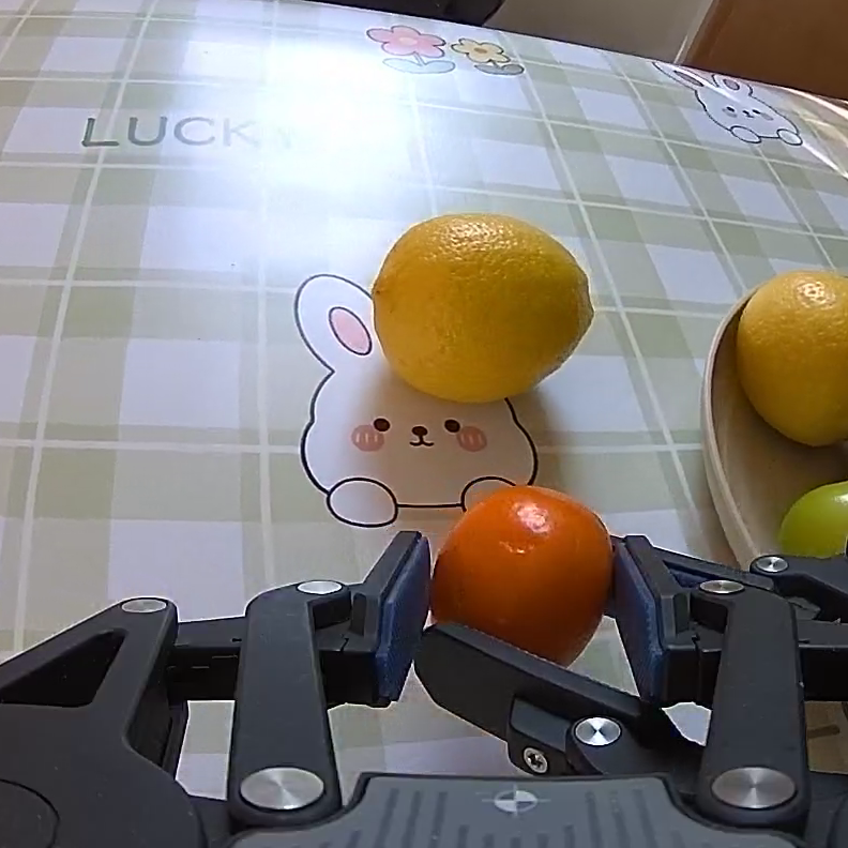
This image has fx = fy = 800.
**Question:** is the yellow lemon at (x=482, y=304) thinner than 30 millimetres across
**Answer:** No.

**Question:** checking depth order, the beige plate or the yellow lemon at (x=482, y=304) nearer the camera?
**Answer:** The yellow lemon.

